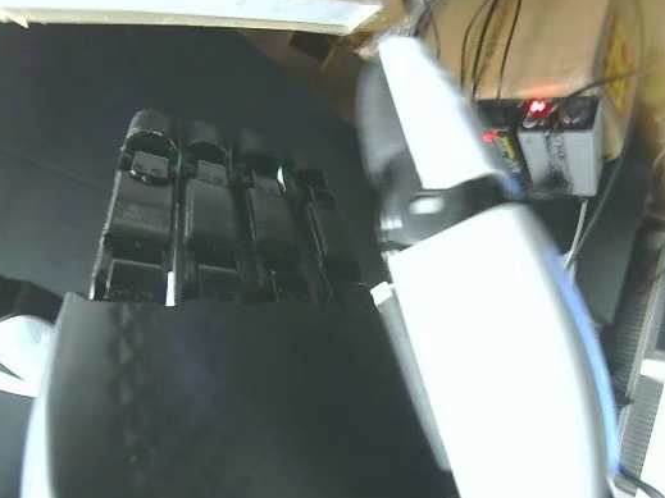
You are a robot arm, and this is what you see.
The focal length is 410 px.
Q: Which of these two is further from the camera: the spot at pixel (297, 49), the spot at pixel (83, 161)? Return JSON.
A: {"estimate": "spot at pixel (297, 49)"}
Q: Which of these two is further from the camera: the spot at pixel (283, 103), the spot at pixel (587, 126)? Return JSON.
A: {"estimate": "spot at pixel (283, 103)"}
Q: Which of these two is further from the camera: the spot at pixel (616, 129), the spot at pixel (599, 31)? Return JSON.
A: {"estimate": "spot at pixel (616, 129)"}
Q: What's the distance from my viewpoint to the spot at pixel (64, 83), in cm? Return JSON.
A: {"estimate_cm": 50.2}
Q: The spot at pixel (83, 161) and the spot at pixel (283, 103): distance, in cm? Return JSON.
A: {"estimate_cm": 31.8}
